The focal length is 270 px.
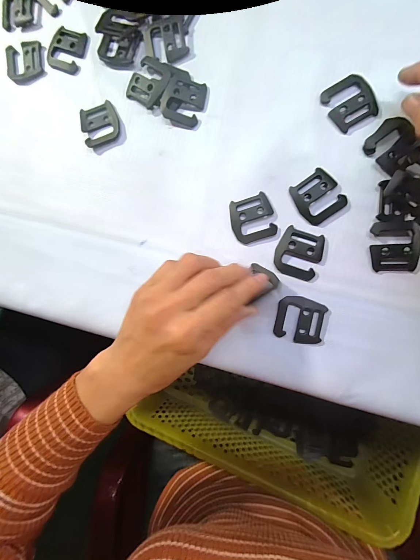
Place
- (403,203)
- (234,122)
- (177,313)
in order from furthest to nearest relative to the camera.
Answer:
1. (234,122)
2. (403,203)
3. (177,313)

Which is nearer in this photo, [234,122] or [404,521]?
[234,122]

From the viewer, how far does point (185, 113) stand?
239 mm

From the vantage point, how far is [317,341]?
0.728 feet

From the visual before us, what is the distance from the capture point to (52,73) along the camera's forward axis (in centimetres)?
26.7

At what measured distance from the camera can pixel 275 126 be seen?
0.229 m

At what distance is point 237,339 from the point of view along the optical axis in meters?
0.231

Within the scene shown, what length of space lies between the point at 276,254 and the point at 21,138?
0.924 ft

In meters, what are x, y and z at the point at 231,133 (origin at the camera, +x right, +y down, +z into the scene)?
(0.019, -0.129, 0.236)

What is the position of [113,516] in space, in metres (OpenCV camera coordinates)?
(-0.142, 0.347, 0.394)

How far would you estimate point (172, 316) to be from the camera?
6.82 inches

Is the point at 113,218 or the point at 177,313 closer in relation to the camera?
the point at 177,313

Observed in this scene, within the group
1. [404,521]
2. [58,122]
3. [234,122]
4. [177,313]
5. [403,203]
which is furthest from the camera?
[404,521]

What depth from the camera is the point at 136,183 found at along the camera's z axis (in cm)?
25.1

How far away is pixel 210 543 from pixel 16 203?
34.2 cm

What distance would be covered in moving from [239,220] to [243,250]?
0.026m

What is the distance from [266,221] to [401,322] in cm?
13.5

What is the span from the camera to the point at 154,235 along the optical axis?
0.248 metres

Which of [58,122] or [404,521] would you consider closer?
[58,122]

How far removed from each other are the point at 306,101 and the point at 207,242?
0.471 ft

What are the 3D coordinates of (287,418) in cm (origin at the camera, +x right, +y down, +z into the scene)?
(11.5, 20.4, 39.4)

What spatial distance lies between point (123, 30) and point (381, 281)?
1.039 feet

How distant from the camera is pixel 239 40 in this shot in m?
0.234
